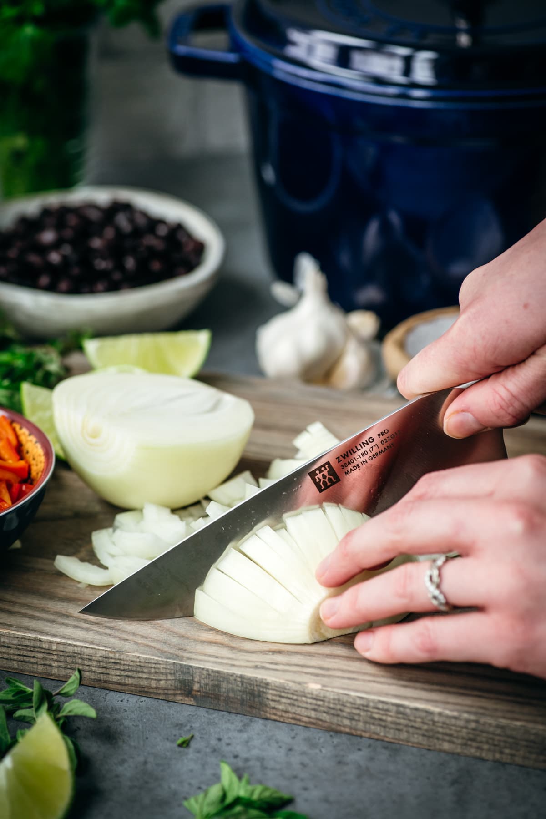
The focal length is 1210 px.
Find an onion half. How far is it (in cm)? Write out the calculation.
Location: (150, 435)
Edges: (55, 423), (243, 448)
Apparent size = sqrt((243 - 55)**2 + (448 - 423)**2) = 190 px
Physical size ~ 8.3 cm
Distance from the camera = focal length * physical size / apparent size = 1210 * 8.3 / 190 = 52.9 cm
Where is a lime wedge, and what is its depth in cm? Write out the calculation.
Location: (152, 351)
Edges: (85, 351), (208, 351)
Apparent size = 208 - 85 = 123 px
Physical size ~ 6.3 cm
Distance from the camera = focal length * physical size / apparent size = 1210 * 6.3 / 123 = 62.0 cm
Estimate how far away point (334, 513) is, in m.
0.487
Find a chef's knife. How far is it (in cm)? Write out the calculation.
Location: (307, 486)
Edges: (88, 614), (500, 430)
Apparent size = sqrt((500 - 88)**2 + (614 - 430)**2) = 451 px
Physical size ~ 18.0 cm
Distance from the camera = focal length * physical size / apparent size = 1210 * 18.0 / 451 = 48.3 cm
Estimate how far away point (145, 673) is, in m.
0.469
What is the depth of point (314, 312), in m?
0.660
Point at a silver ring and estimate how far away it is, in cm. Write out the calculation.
Location: (435, 583)
Edges: (436, 558), (440, 611)
Apparent size = sqrt((440 - 436)**2 + (611 - 558)**2) = 53 px
Physical size ~ 1.9 cm
Distance from the camera = focal length * physical size / apparent size = 1210 * 1.9 / 53 = 43.4 cm
